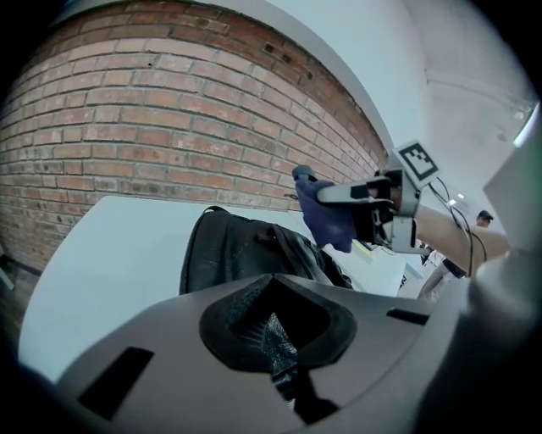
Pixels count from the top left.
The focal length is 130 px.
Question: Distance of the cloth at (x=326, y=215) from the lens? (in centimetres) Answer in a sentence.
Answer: In this image, the depth of the cloth at (x=326, y=215) is roughly 19.4 cm.

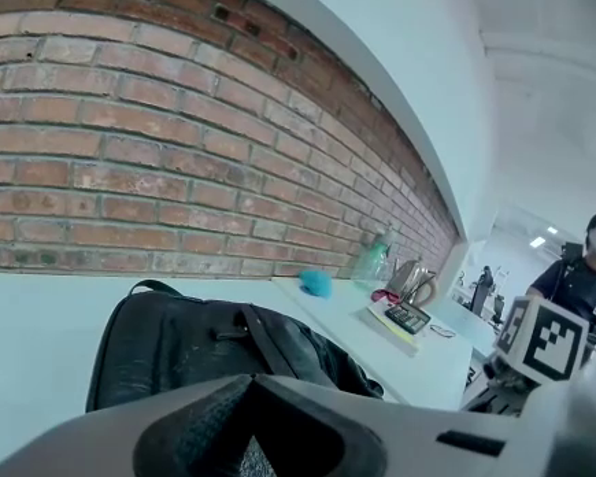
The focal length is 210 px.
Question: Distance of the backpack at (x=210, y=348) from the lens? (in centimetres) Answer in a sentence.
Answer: In this image, the depth of the backpack at (x=210, y=348) is roughly 14.4 cm.

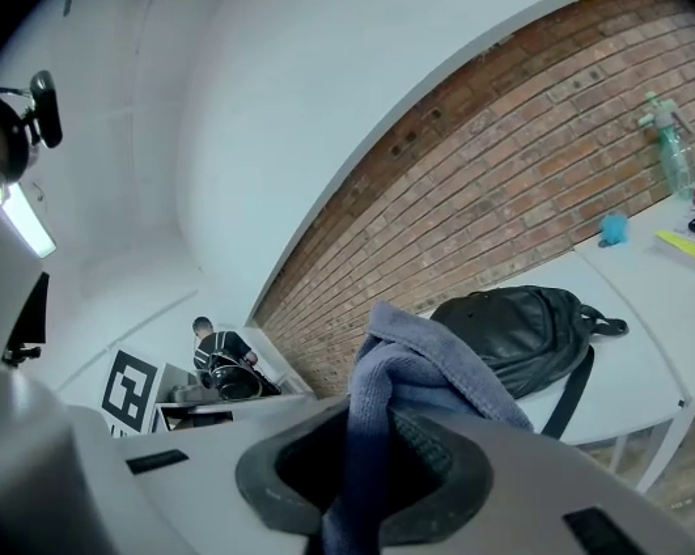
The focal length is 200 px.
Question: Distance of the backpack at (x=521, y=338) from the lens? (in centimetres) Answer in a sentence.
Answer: In this image, the depth of the backpack at (x=521, y=338) is roughly 24.9 cm.

